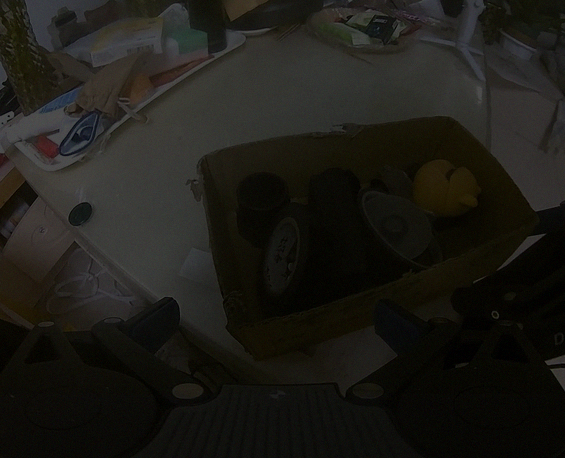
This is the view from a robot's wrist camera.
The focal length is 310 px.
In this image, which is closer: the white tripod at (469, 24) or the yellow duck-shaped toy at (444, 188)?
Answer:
the yellow duck-shaped toy
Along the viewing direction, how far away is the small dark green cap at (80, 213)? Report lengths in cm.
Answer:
about 27.0 cm
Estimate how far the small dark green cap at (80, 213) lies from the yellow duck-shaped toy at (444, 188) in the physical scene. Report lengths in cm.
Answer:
about 33.7 cm
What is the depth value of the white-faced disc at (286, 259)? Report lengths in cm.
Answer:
about 17.5 cm
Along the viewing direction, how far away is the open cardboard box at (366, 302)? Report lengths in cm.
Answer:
about 16.2 cm
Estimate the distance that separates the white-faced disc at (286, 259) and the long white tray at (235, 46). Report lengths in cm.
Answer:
about 44.3 cm
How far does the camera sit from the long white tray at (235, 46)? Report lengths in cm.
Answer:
about 45.5 cm
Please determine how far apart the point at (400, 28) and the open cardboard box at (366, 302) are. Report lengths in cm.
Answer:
about 61.2 cm
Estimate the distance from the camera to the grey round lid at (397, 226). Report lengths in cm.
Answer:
about 20.9 cm
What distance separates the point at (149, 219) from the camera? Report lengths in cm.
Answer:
about 27.1 cm
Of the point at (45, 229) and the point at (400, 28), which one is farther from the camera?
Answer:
the point at (45, 229)
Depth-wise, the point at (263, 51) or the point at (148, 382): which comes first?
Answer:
the point at (148, 382)
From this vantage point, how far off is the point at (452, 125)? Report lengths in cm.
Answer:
about 23.9 cm
